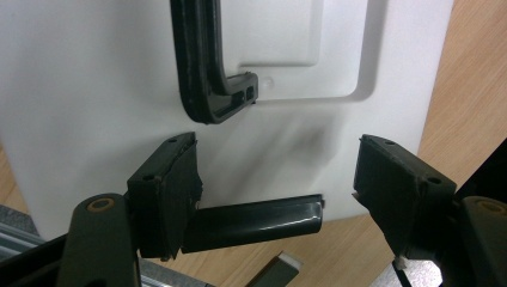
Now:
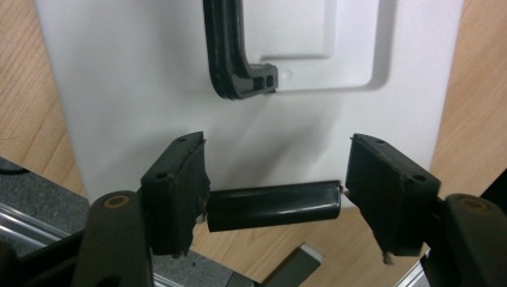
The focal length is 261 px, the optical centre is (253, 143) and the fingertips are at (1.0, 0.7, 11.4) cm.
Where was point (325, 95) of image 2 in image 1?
[310, 105]
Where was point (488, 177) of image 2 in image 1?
[459, 179]
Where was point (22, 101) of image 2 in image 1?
out of view
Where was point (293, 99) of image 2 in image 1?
[275, 110]
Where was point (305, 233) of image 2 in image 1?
[283, 243]
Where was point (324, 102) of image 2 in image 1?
[308, 112]
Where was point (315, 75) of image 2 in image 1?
[298, 84]
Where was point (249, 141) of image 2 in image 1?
[226, 157]
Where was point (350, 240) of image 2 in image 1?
[329, 247]
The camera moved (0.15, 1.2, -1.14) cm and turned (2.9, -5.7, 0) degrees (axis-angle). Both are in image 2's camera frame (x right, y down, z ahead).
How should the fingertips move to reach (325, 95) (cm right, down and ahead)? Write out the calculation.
Match in image 1: (310, 105)
Lens distortion: small
Corrected for the turn = (310, 105) rotated by (-2.9, 5.7, 0) degrees = (337, 118)
Parallax in y = 118 - 95 = 23 px
Pixels from centre = 118 - 143 = -25 px
Depth = (focal length * move down - pixels from centre * move ahead) / parallax = (261 * 1.2 - (-25) * (-1.14)) / 23 = (313.2 - 28.5) / 23 = 284.7 / 23 = 12.4 cm
Right of the camera = (x - centre x) * depth / focal length = (325 - 253) * 12.4 / 261 = 3.4 cm
Down from the camera = (y - centre y) * depth / focal length = (95 - 143) * 12.4 / 261 = -2.3 cm
Offset = (right, down, depth) - fingertips = (3.4, -2.3, 12.4) - (1.0, 0.7, 11.4) = (2.4, -3.0, 1.0) cm
Between the fingers? no
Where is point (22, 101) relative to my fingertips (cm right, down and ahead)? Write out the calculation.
Match in image 1: out of view, so can't triangulate
Estimated depth ≈ 12.7 cm
Right of the camera ≈ -11.4 cm
Down from the camera ≈ -2.1 cm
Offset = (right, down, depth) - fingertips = (-11.4, -2.1, 12.7) - (1.0, 0.7, 11.4) = (-12.4, -2.8, 1.3) cm
Between the fingers? no
